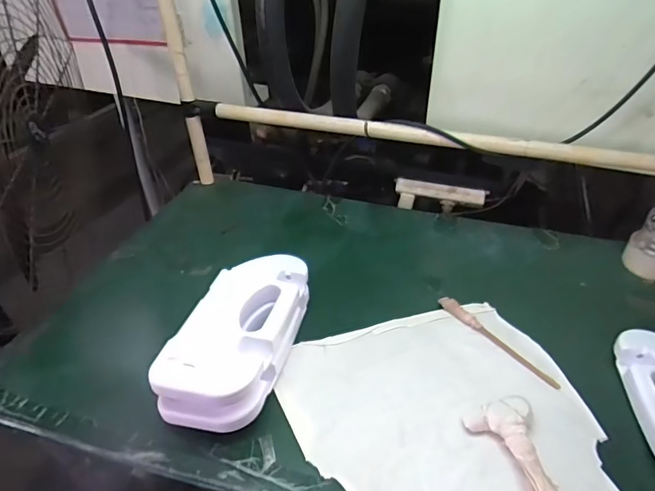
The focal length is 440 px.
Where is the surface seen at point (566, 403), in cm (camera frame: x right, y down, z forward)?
(30.5, 20.2, 54.0)

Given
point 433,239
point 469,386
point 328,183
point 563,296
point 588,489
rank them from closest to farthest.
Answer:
point 588,489
point 469,386
point 563,296
point 433,239
point 328,183

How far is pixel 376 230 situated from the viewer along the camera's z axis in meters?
0.842

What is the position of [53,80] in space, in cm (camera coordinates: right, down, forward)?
(-54.6, -33.2, 94.3)

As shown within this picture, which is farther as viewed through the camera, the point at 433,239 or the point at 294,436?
the point at 433,239

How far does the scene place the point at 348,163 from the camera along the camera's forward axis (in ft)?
3.801

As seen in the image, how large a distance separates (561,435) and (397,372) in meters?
0.210

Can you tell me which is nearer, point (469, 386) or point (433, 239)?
point (469, 386)

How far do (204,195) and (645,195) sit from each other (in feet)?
4.056

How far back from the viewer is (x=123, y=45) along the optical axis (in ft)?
3.204

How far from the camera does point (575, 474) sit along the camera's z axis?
0.473m

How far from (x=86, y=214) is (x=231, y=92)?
0.446 metres

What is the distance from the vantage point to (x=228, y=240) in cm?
82.6

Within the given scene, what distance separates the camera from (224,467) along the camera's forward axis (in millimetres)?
506

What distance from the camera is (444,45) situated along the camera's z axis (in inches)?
30.43

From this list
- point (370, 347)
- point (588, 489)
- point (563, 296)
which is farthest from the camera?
point (563, 296)

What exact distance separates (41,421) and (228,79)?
71.1cm

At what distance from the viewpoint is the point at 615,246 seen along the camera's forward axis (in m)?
0.760

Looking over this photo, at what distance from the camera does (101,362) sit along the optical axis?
24.74 inches

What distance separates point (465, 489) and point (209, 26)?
87.8cm

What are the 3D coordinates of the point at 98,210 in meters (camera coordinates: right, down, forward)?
(-0.554, -0.086, 1.134)

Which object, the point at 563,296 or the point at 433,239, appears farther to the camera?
the point at 433,239

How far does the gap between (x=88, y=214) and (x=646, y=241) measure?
1.158m
